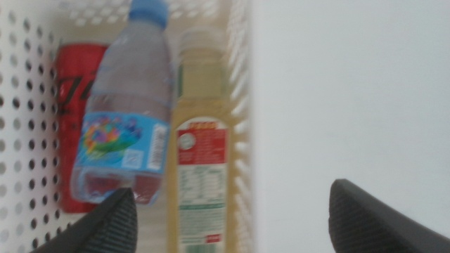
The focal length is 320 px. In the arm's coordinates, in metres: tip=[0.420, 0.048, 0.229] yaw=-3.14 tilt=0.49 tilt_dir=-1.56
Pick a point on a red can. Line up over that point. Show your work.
Red can: at (79, 59)
Spot straight below the gripper: (234, 177)
Gap right in the image ≈ -0.125 m
Gap up in the image ≈ 0.107 m
Image right, in the arm's axes = (cos(yaw), sin(yaw)) = (cos(-3.14), sin(-3.14)) = (-1.000, -0.002)
Image up, in the arm's axes = (-sin(yaw), cos(yaw)) = (0.002, -1.000)
Move = gap right × image right + gap up × image up = -0.125 × (-1.000, -0.002) + 0.107 × (0.002, -1.000) = (0.125, -0.107) m
Goal = tip + move = (0.420, 0.048) + (0.125, -0.107) = (0.545, -0.059) m
Length of the move = √(0.125² + (-0.107)²) = 0.165 m
Lined up before the move (within 0.02 m)? 0.165 ≥ 0.02, so no
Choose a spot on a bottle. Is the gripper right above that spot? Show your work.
Bottle: at (122, 146)
Spot straight below the gripper: (234, 177)
Gap right in the image ≈ -0.077 m
Gap up in the image ≈ 0.030 m
Image right, in the arm's axes = (cos(yaw), sin(yaw)) = (cos(-3.14), sin(-3.14)) = (-1.000, -0.002)
Image up, in the arm's axes = (-sin(yaw), cos(yaw)) = (0.002, -1.000)
Move = gap right × image right + gap up × image up = -0.077 × (-1.000, -0.002) + 0.030 × (0.002, -1.000) = (0.077, -0.030) m
Goal = tip + move = (0.420, 0.048) + (0.077, -0.030) = (0.497, 0.018) m
Length of the move = √(0.077² + (-0.030)²) = 0.083 m
Lined up (within 0.02 m)? 0.083 ≥ 0.02, so no
